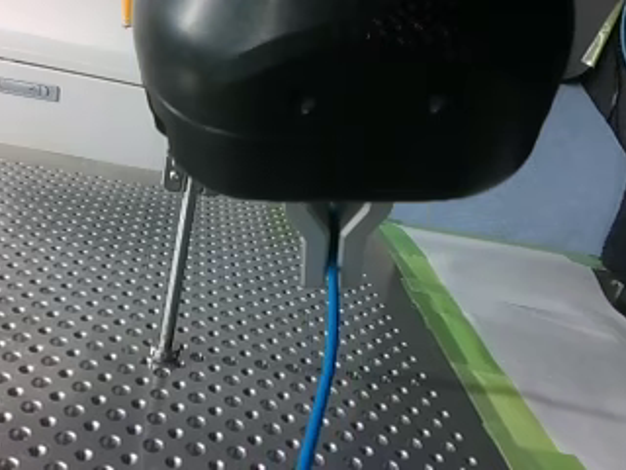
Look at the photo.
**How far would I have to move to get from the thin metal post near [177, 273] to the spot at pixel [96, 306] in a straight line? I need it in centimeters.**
8.6 centimeters

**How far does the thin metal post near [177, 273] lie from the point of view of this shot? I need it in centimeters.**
33.0 centimeters

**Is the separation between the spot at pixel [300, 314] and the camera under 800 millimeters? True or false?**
true

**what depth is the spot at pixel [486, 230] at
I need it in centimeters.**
91.0 centimeters

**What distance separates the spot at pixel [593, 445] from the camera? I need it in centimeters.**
37.8 centimeters

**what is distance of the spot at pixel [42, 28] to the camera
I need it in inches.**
49.7 inches

